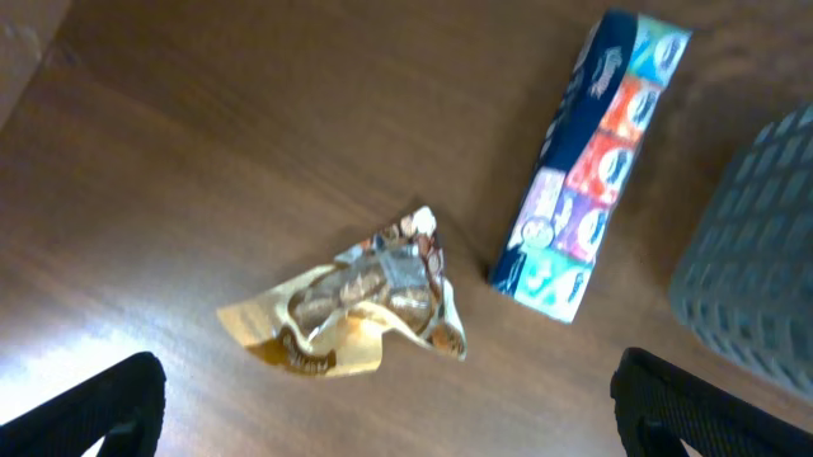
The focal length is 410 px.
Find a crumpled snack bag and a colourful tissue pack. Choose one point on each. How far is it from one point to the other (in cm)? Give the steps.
Crumpled snack bag: pixel (356, 305), depth ~ 36.1 cm
Colourful tissue pack: pixel (591, 165), depth ~ 34.7 cm
Gap across the image ~ 23.3 cm
Depth gap = 36.1 - 34.7 = 1.4 cm
Straight-line distance = sqrt(gap across the image**2 + depth gap**2) = sqrt(23.3**2 + 1.4**2) = 23.3 cm
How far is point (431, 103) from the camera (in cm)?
41.1
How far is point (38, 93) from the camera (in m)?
0.428
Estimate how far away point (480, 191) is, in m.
0.404
